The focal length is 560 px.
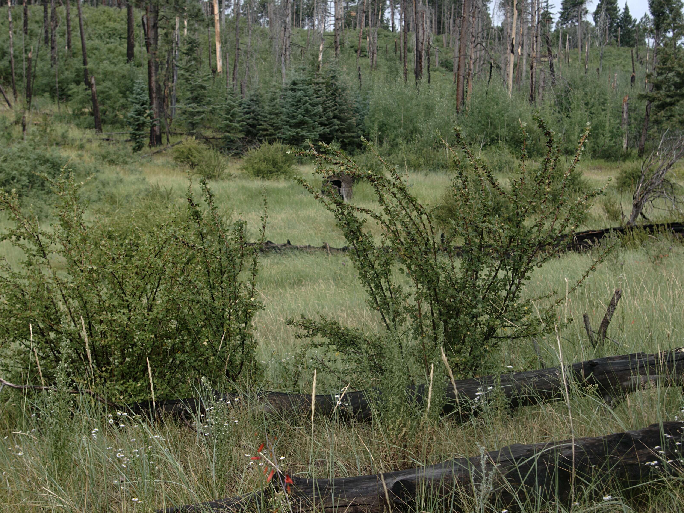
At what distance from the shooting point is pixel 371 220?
13.4m

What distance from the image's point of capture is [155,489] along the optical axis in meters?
2.23

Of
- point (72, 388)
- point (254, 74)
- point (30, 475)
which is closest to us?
point (30, 475)

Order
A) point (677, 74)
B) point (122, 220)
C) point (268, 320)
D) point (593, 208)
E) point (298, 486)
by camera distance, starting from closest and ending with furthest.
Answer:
point (298, 486), point (268, 320), point (122, 220), point (593, 208), point (677, 74)

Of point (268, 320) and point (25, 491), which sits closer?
point (25, 491)

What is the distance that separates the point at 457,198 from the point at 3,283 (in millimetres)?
2828

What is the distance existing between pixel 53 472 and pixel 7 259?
30.3ft

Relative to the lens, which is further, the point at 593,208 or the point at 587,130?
the point at 593,208

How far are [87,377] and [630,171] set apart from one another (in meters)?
18.1

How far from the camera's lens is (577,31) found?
6734 centimetres

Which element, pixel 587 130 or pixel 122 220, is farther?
pixel 122 220

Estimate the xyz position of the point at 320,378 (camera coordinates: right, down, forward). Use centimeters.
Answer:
(-14, 77, 348)

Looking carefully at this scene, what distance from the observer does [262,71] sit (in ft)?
151

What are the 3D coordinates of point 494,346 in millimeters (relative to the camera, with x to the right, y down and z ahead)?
(929, 553, 3428)

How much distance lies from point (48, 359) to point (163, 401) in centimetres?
84

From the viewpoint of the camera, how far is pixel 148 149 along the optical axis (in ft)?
94.9

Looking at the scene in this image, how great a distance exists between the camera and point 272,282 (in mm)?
8512

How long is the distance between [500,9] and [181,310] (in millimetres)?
54833

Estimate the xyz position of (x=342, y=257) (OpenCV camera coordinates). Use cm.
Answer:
(1, 2, 987)

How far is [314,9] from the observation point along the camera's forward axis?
46.0 m

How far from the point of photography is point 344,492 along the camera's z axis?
1.97 m

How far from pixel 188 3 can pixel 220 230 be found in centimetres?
3497

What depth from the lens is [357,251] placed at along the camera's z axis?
352 centimetres
